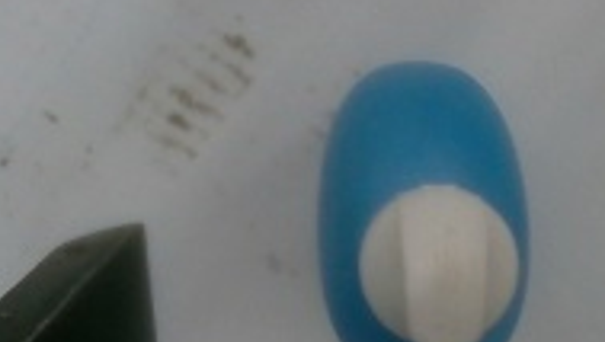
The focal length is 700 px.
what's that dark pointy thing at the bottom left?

it looks like a finger or jaw of the gripper.

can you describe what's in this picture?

a rounded blue object with a pale round part on it is on a whitish surface marked with brownish smudges. a dark, angular shape pokes in from the lower left, probably part of the gripper. the picture is a bit blurry.

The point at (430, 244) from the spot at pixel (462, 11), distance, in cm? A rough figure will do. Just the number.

22

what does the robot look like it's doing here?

it may be moving in to grab the blue object, though the photo alone doesn't make the task certain.

